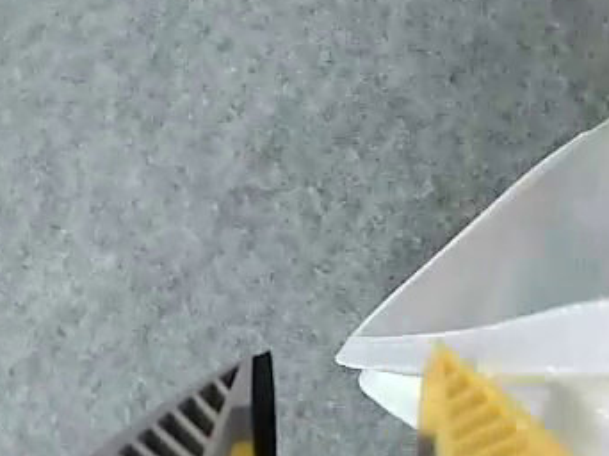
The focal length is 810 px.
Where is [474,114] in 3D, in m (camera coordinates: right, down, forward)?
(0.065, -0.043, 0.314)

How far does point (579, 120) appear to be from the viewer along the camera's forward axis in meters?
0.303

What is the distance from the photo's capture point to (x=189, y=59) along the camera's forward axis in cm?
35.5

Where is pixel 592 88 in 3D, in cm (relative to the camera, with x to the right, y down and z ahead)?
(10.7, -5.2, 30.4)

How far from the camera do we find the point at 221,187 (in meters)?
0.336

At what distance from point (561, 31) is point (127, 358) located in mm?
214

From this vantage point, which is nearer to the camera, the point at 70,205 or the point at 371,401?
the point at 371,401

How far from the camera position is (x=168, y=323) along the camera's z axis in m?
0.328

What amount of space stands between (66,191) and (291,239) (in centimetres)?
10.7

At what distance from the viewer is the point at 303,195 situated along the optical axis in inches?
12.81

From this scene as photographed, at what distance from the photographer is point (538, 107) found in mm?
308

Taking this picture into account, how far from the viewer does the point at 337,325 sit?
0.309 metres

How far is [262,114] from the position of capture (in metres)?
0.339

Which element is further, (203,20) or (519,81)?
(203,20)

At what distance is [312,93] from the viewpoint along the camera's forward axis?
1.098 feet

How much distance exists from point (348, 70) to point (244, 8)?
0.057m

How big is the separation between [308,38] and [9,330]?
0.584 feet

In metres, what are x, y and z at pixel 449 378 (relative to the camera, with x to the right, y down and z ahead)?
(0.023, 0.024, 0.127)

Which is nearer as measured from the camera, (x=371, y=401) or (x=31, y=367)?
(x=371, y=401)

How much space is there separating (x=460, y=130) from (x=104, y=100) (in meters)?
0.158

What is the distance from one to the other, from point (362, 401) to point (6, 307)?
0.532 feet
